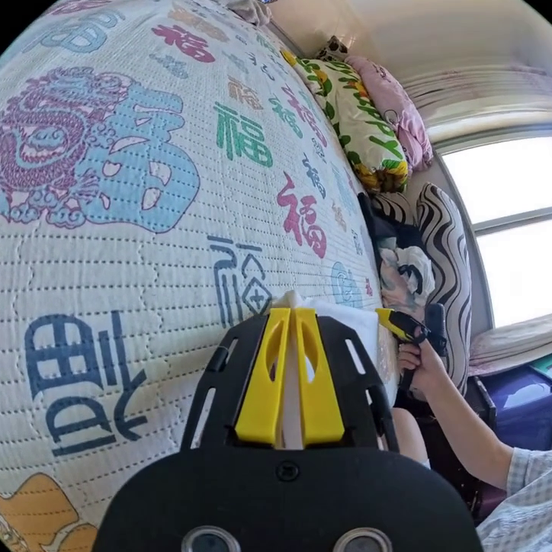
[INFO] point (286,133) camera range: 32cm
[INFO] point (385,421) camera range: 5cm
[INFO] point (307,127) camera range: 44cm
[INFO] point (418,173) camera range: 108cm
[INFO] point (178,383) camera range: 10cm
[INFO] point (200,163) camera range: 16cm
